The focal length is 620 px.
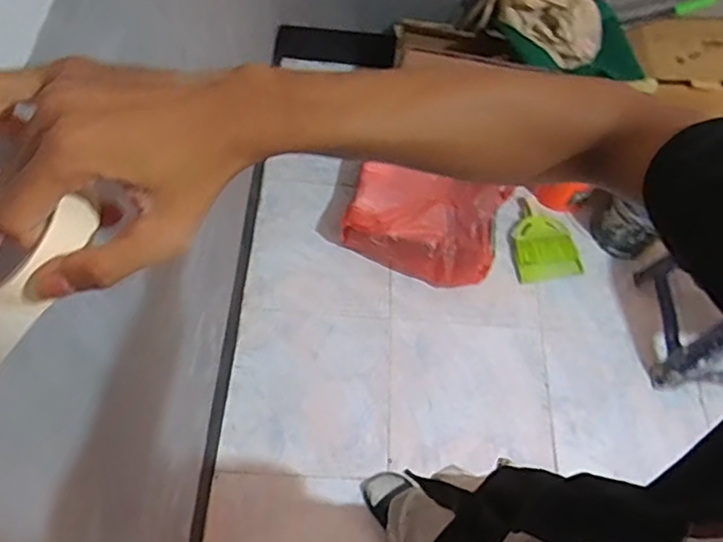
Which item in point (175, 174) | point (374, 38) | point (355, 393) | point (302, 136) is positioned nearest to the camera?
point (175, 174)

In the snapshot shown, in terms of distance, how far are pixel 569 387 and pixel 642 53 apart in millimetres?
839

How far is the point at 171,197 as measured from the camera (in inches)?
11.38

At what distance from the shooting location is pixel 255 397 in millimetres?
1406

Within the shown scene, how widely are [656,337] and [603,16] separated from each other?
798mm

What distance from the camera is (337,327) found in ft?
4.990

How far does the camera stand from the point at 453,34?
5.271ft

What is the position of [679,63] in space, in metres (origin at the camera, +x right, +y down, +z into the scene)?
(0.784, -0.512, 1.533)

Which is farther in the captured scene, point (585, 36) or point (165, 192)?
point (585, 36)

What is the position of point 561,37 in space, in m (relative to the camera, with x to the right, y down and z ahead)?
(0.475, -0.558, 1.473)

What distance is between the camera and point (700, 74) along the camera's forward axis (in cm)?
151.9

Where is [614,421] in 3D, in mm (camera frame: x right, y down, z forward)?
(586, 350, 1456)

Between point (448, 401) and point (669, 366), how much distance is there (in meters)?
0.523

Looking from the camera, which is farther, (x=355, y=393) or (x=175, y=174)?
(x=355, y=393)

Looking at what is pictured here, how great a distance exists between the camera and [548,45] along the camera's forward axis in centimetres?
148.2

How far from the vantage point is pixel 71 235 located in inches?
11.99

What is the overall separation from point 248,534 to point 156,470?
1.758 ft

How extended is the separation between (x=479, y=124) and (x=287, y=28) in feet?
4.911

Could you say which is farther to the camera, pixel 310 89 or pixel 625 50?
pixel 625 50

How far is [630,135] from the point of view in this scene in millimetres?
369

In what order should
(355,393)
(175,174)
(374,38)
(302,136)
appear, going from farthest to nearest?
1. (374,38)
2. (355,393)
3. (302,136)
4. (175,174)

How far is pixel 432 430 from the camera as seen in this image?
4.677ft

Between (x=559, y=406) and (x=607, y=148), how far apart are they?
1197 mm
